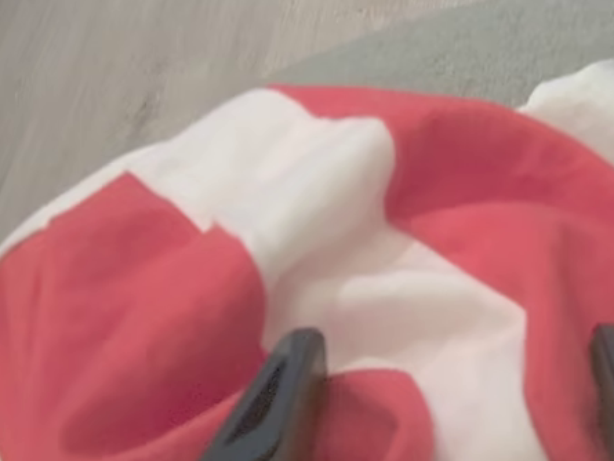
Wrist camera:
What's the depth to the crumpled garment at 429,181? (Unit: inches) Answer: 4.8 inches
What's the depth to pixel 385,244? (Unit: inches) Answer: 4.7 inches
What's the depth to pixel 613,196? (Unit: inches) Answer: 4.6 inches
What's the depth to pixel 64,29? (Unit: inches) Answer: 50.9 inches
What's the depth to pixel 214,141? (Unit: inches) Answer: 5.7 inches
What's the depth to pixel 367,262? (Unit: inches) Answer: 4.7 inches
